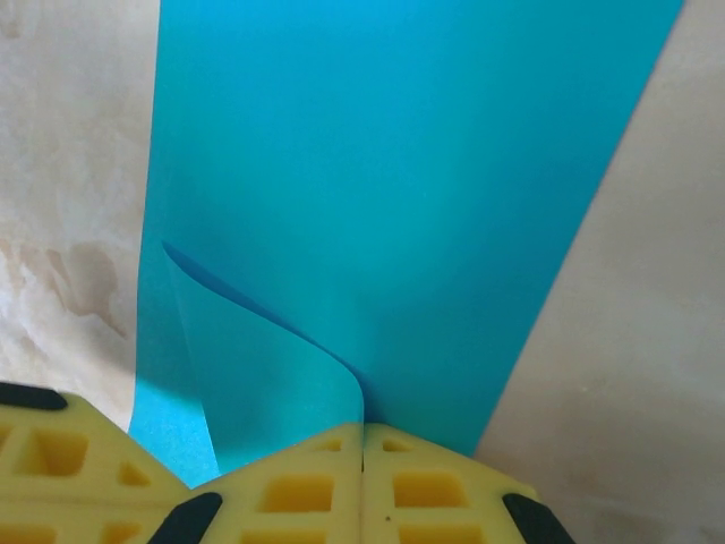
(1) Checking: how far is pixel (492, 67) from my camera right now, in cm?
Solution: Estimated at 6.7 cm.
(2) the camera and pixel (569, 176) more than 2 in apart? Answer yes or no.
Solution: Yes
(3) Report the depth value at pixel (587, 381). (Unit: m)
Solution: The camera is 0.070 m from pixel (587, 381).
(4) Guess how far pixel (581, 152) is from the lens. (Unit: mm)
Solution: That's 64 mm.
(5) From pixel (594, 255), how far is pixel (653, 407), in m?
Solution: Looks like 0.024 m.
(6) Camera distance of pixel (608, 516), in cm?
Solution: 7.2 cm.
